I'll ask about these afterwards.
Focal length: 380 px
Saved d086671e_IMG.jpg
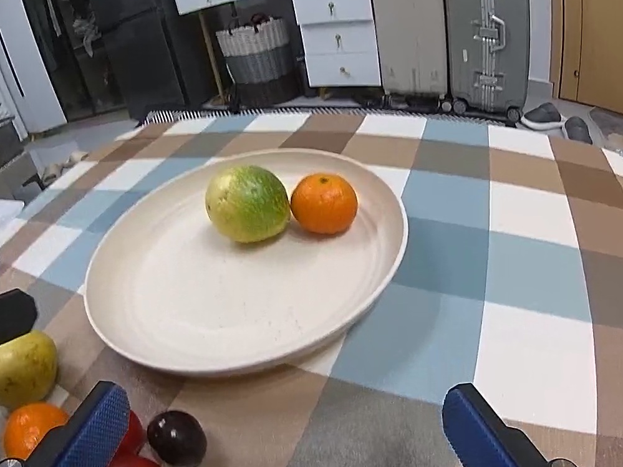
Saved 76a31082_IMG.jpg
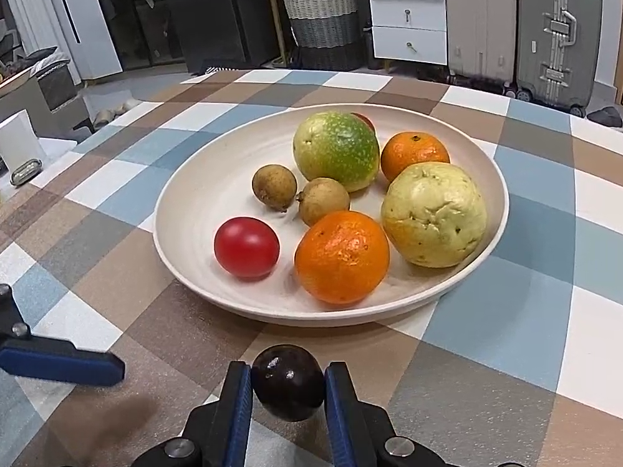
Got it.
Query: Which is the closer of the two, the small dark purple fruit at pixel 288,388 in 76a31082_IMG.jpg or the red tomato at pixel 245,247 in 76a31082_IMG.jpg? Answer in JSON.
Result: {"result": "small dark purple fruit"}
